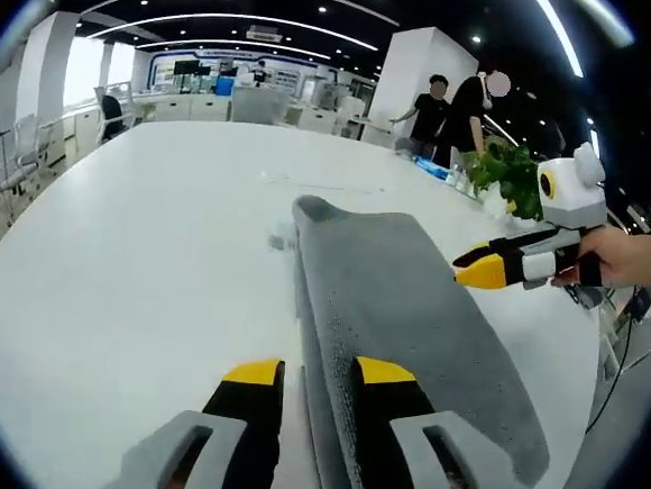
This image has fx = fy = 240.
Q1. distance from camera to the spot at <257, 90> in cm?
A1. 190.9cm

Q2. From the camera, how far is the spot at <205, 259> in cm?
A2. 19.4cm

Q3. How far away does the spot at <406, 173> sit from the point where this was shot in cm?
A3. 70.5cm

